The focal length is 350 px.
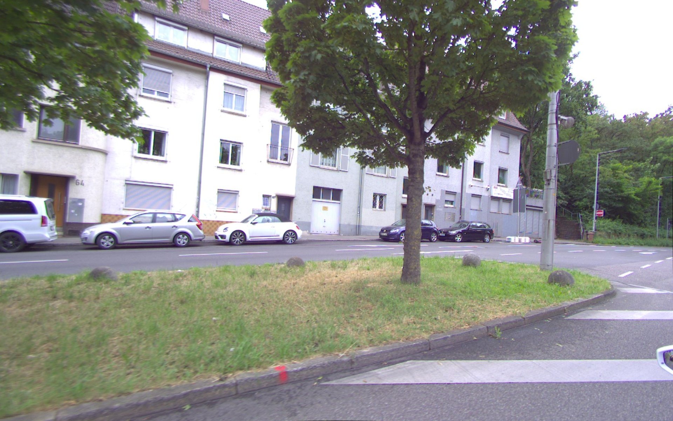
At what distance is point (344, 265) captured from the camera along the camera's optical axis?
28.6ft

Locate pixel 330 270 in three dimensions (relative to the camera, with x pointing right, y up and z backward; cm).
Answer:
(-20, -127, -800)

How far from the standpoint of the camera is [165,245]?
45.7 feet

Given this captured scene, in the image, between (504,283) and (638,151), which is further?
(638,151)

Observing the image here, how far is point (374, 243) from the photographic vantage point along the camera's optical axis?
16645 mm

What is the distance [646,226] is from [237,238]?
169 feet

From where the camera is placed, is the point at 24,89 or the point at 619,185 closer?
the point at 24,89

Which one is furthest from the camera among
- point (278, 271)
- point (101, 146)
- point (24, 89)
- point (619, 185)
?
point (619, 185)

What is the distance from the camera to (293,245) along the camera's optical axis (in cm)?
1492

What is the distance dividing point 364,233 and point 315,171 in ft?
17.1

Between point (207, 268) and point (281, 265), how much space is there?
1716 mm

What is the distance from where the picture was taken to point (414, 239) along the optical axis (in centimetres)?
648

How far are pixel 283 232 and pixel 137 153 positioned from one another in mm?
8350

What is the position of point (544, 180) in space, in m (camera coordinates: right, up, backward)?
(5.43, 0.82, -9.13)

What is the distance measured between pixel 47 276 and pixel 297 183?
15895 mm

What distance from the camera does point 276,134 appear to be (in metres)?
23.9

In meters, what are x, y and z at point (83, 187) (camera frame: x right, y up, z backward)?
(-11.59, 1.11, -15.67)

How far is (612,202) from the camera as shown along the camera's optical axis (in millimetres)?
37705

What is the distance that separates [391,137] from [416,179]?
156 centimetres

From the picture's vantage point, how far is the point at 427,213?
2761 cm

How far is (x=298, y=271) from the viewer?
7.76 metres

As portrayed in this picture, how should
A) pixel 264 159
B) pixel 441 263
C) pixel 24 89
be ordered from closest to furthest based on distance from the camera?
pixel 24 89, pixel 441 263, pixel 264 159

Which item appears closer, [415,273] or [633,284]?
[415,273]
